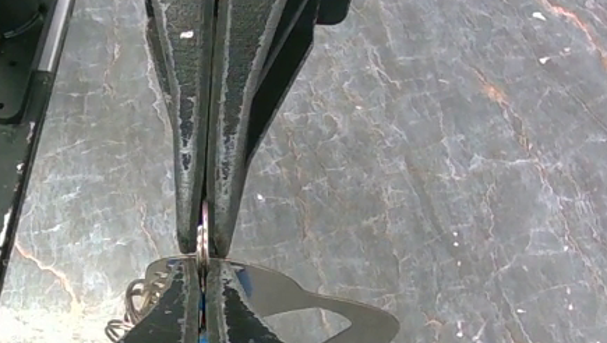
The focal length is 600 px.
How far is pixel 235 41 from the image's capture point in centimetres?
13.3

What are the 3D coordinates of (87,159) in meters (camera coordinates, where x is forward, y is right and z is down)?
(0.408, -0.152, -0.009)

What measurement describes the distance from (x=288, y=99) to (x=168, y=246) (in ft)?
0.478

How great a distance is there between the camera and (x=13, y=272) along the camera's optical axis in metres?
0.359

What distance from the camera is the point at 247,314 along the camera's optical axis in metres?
0.106

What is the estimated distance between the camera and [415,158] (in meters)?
0.445

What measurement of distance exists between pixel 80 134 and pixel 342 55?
210 mm

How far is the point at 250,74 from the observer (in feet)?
0.444

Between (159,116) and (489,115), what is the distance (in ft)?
0.796

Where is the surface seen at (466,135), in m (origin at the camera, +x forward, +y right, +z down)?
(0.461, 0.115, -0.025)

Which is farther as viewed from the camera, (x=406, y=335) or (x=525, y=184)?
(x=525, y=184)

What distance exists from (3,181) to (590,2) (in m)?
0.490

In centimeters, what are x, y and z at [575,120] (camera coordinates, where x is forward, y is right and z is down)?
(48.1, 19.7, -3.7)

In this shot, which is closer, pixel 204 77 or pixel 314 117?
pixel 204 77

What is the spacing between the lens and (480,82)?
48.9 centimetres

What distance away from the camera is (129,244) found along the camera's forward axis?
381 millimetres

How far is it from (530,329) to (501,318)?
0.059ft

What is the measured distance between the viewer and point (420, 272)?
0.399 metres

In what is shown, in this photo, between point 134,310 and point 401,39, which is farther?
point 401,39

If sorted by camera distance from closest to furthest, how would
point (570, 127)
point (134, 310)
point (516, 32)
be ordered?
point (134, 310)
point (570, 127)
point (516, 32)

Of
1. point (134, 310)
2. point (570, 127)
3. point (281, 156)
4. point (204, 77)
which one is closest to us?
point (204, 77)

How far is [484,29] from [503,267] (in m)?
0.207

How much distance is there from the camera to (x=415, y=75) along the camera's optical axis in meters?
0.484
